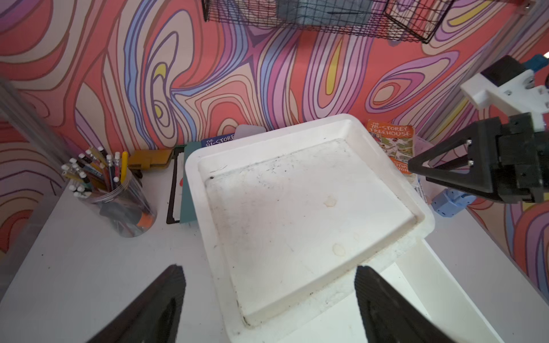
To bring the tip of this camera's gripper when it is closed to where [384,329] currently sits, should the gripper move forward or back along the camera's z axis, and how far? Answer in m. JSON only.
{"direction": "back", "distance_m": 0.019}

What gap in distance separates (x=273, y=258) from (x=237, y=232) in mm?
47

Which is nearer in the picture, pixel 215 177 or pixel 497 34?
pixel 215 177

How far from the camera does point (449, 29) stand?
50.5 centimetres

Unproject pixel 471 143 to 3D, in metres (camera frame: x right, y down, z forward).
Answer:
(0.212, -0.025, 0.207)

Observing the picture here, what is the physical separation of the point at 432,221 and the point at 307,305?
0.191 metres

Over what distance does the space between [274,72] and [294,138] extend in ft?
0.978

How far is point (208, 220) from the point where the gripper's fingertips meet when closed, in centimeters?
11.9

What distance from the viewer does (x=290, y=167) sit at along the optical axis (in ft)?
0.931

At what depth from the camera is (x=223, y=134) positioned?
0.604 meters

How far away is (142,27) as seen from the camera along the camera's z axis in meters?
0.391

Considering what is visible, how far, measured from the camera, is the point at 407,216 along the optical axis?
25.4 cm

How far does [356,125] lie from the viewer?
31.0 cm

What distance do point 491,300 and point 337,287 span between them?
0.510 meters

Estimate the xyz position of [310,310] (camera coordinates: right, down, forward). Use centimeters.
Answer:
(3.2, 11.8, 17.0)

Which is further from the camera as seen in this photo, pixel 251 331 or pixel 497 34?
pixel 497 34

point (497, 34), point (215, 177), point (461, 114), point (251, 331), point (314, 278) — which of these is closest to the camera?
point (251, 331)

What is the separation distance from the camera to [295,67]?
50.8cm

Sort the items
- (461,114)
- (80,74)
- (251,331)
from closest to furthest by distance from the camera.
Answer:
(251,331)
(80,74)
(461,114)

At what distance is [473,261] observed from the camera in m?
0.475

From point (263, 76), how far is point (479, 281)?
27.49 inches

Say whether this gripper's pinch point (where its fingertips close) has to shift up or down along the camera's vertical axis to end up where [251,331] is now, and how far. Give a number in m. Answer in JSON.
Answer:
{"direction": "down", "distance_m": 0.073}

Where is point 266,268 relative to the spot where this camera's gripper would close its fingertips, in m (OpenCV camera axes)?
(-0.009, 0.044, 0.100)

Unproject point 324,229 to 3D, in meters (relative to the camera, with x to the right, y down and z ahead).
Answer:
(0.059, 0.067, 0.228)

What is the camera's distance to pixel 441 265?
0.239 metres

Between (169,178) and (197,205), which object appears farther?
(169,178)

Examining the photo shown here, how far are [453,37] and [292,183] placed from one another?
0.636 metres
